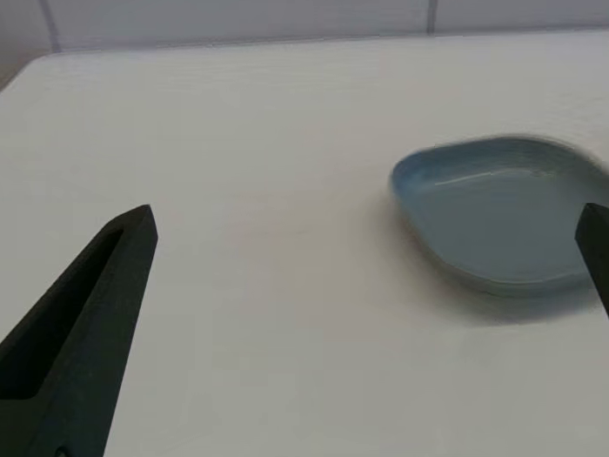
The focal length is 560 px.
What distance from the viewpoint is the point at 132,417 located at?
243mm

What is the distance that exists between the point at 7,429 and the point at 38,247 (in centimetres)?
30.5

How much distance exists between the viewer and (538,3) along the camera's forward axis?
1.949 ft

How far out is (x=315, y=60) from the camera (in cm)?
56.8

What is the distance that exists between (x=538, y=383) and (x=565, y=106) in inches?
11.75

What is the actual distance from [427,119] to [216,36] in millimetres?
282

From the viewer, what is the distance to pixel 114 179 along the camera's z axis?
406 mm

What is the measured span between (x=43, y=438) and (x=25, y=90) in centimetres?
55.3

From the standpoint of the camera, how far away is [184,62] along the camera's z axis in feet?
1.922

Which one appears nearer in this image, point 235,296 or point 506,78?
point 235,296

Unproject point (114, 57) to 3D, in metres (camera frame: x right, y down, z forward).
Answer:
(-0.200, -0.179, 0.606)

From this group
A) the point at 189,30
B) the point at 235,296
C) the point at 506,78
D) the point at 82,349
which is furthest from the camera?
the point at 189,30

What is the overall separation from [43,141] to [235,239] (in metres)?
0.219

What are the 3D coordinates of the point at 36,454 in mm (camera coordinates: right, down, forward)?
(-32, 27, 67)

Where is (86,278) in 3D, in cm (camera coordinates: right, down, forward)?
(-3.7, 0.9, 9.8)

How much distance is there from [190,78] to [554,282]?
1.318ft

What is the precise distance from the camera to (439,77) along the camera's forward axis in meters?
0.519

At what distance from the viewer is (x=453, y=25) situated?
0.608 m

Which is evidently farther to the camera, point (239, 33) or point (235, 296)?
point (239, 33)

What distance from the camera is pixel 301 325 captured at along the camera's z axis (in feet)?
0.920

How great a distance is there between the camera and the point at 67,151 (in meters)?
0.444

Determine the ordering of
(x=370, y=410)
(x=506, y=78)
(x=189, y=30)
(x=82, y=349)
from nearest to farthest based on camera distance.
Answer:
1. (x=82, y=349)
2. (x=370, y=410)
3. (x=506, y=78)
4. (x=189, y=30)

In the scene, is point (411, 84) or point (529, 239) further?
point (411, 84)
